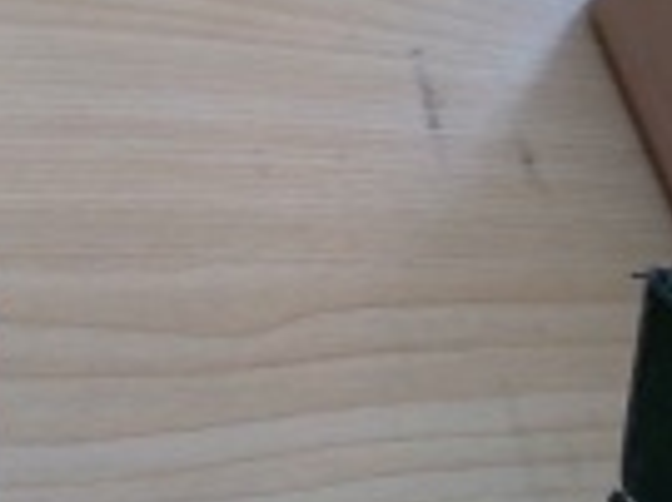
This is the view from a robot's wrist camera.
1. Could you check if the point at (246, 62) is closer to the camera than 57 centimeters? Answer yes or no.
yes
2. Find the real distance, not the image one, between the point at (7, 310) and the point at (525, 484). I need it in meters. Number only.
0.101
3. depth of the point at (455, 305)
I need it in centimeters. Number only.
22.4
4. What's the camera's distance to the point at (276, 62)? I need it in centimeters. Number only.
26.3
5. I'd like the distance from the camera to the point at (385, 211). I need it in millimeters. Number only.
238
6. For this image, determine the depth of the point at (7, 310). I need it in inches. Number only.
7.9
